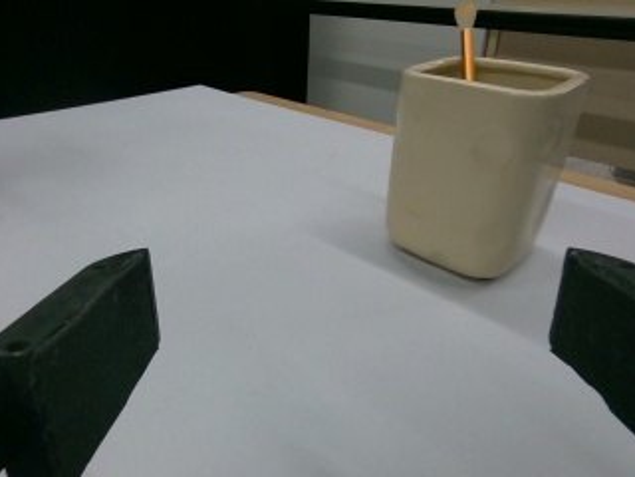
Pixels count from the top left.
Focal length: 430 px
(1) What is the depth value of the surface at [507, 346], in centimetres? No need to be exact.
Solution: 20
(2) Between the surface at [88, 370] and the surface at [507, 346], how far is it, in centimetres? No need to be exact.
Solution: 19
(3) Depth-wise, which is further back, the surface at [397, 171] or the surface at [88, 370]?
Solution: surface at [397, 171]
